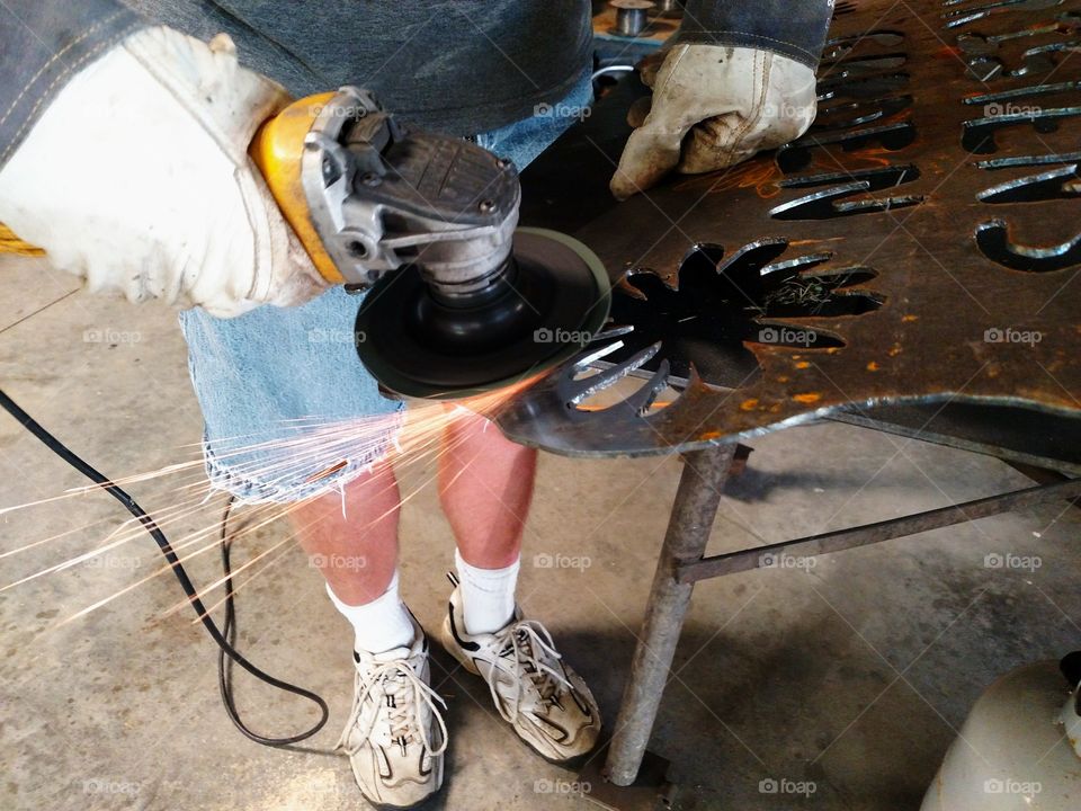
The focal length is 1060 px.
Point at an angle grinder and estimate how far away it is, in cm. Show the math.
Location: (429, 249)
Endpoints: (274, 117), (561, 361)
Span in the image = √((561 - 274)² + (361 - 117)²) = 377 px
True span ≈ 17.7 cm
Distance = focal length × true span / span in the image = 1060 × 17.7 / 377 = 49.8 cm
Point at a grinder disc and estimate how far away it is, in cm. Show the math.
Location: (487, 327)
Endpoints: (360, 358), (608, 286)
Span in the image = √((608 - 360)² + (358 - 286)²) = 258 px
True span ≈ 13.0 cm
Distance = focal length × true span / span in the image = 1060 × 13.0 / 258 = 53.4 cm
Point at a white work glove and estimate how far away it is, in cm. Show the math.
Location: (713, 112)
Endpoints: (612, 179), (810, 69)
Span in the image = √((810 - 612)² + (179 - 69)²) = 227 px
True span ≈ 13.8 cm
Distance = focal length × true span / span in the image = 1060 × 13.8 / 227 = 64.4 cm
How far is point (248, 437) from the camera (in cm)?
71.2
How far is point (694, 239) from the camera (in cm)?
62.1
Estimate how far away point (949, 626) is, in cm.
93.2
